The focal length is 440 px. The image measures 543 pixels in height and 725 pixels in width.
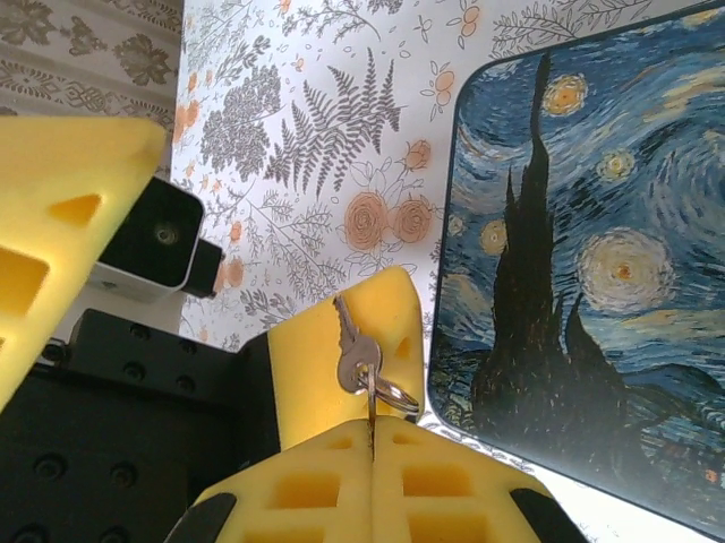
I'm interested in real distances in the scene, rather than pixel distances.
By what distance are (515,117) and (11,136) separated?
0.131m

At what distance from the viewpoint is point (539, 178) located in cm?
13.6

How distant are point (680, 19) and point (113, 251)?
0.178 metres

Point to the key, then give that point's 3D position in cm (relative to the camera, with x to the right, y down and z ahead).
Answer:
[359, 360], at (-0.2, 2.2, 11.0)

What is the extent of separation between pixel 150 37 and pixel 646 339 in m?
0.703

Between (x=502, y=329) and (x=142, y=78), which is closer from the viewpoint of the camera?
(x=502, y=329)

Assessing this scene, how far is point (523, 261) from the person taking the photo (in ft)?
0.455

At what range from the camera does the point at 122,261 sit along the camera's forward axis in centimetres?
14.9

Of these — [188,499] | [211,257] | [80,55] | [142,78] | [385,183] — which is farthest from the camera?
[142,78]

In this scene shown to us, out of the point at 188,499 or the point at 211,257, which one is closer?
the point at 188,499

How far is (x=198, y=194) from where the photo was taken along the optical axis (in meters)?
0.487

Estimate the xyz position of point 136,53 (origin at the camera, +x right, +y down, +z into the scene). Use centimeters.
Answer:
(-31.2, -29.6, 59.4)

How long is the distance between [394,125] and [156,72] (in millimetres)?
490

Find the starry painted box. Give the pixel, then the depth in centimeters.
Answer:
(589,250), 12.5 centimeters

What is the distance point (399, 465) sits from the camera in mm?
71

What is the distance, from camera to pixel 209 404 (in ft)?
0.447

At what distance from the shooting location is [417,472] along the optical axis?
2.81 inches

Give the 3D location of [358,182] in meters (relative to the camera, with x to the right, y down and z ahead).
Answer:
(-0.005, -0.061, 0.304)

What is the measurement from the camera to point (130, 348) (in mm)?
129
